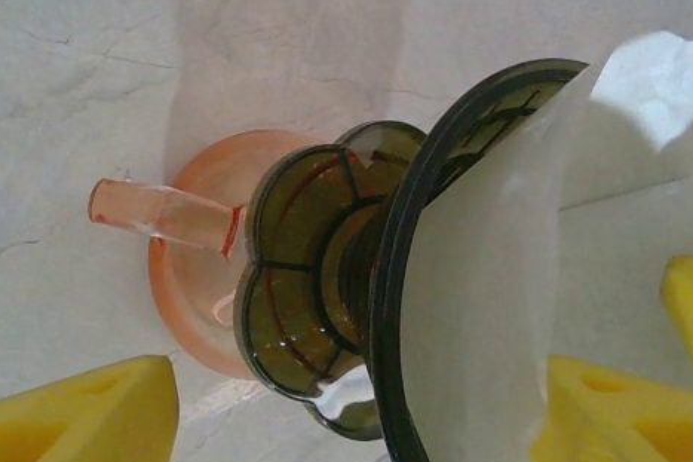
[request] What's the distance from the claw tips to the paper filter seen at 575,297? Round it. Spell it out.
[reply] seven centimetres
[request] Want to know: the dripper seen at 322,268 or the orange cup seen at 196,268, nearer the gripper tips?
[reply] the dripper
